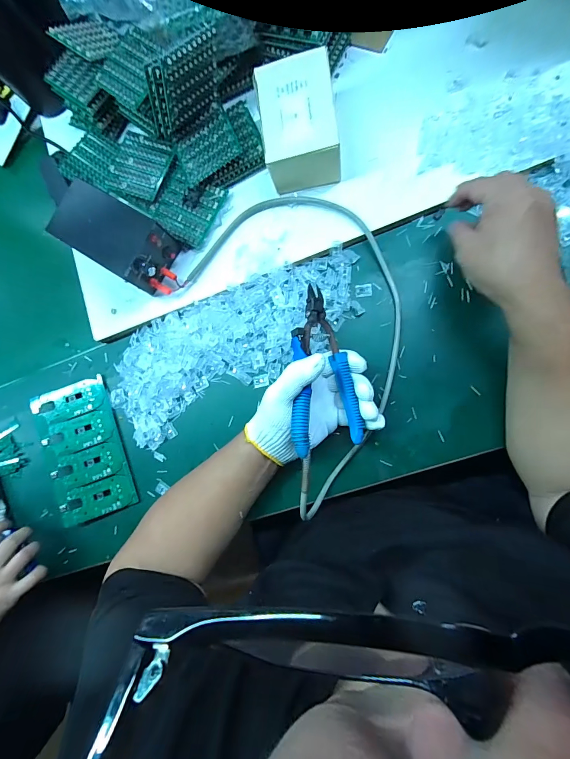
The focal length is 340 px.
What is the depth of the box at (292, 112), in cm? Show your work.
Opposite edges: (291, 55), (310, 189)
Real span ≈ 16.6 cm
Apparent span = √((310 - 291)² + (189 - 55)²) = 135 px
Distance from the camera = focal length × real span / apparent span = 340 × 16.6 / 135 = 41.8 cm
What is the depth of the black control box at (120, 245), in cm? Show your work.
Opposite edges: (49, 221), (170, 291)
Real span ≈ 18.1 cm
Apparent span = √((170 - 49)² + (291 - 221)²) = 140 px
Distance from the camera = focal length × real span / apparent span = 340 × 18.1 / 140 = 44.0 cm
